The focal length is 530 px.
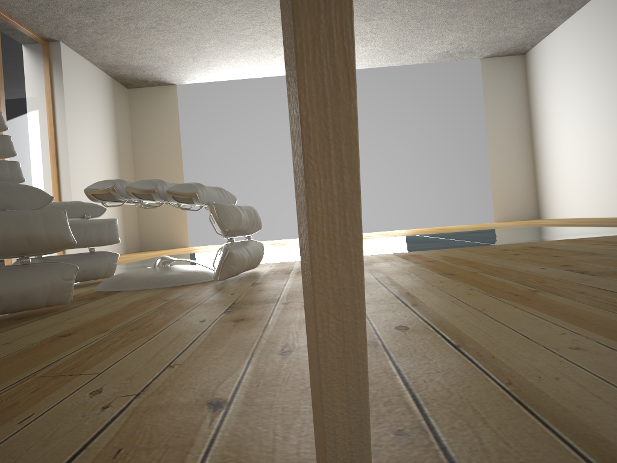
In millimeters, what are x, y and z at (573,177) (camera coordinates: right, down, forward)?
(3346, -479, 6748)

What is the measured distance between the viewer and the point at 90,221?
246 cm

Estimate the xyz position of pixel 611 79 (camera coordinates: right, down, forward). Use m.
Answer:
(3.25, -1.46, 5.73)

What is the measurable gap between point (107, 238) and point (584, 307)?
2122mm

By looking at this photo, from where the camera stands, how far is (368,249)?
343 centimetres

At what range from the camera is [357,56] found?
7386mm

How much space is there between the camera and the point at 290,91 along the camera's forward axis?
304 millimetres

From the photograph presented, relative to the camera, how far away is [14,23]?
17.4ft

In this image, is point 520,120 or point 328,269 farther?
point 520,120

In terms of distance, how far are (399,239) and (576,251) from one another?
252 centimetres

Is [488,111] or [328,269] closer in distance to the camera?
[328,269]

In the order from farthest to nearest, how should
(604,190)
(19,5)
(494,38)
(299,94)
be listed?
(494,38) > (604,190) > (19,5) > (299,94)

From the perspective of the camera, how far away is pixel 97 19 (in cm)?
545

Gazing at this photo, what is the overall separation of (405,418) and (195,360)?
1.32 ft

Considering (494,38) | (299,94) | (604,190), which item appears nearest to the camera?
(299,94)

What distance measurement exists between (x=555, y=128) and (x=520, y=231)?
346 cm

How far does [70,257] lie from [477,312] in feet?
6.40

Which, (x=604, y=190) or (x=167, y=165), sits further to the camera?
(x=167, y=165)

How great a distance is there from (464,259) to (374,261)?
1.44ft

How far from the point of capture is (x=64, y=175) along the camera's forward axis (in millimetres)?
5912

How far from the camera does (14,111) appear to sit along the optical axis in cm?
518

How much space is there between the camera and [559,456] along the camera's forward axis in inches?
16.2

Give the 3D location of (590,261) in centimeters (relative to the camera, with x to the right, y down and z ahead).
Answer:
(91, 15, 172)
